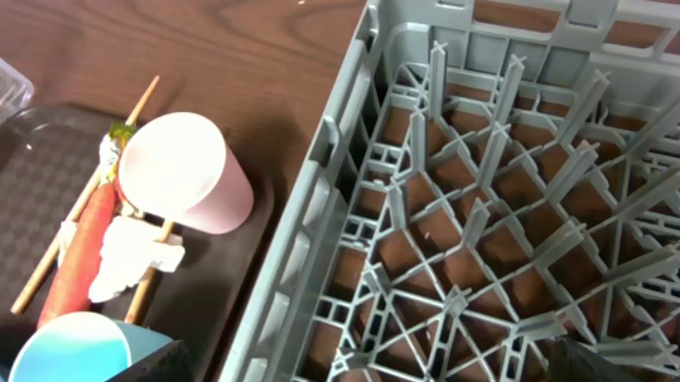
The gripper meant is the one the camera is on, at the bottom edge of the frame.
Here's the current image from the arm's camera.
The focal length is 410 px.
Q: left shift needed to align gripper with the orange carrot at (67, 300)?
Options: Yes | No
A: Yes
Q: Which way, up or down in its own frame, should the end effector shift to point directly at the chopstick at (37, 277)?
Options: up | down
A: down
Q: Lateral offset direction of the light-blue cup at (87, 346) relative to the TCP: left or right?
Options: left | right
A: left
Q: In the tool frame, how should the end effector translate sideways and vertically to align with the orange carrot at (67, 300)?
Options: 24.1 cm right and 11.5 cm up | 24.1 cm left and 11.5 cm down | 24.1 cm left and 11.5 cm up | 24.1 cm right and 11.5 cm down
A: 24.1 cm left and 11.5 cm down
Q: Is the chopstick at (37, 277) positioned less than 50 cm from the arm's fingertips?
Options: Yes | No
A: Yes
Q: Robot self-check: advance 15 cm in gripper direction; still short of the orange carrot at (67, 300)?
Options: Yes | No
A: Yes
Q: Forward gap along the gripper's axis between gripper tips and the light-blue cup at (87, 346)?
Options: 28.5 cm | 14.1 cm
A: 14.1 cm
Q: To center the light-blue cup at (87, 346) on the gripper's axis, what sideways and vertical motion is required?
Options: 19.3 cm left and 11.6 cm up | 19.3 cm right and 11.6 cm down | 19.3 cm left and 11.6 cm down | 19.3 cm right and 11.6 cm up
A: 19.3 cm left and 11.6 cm down
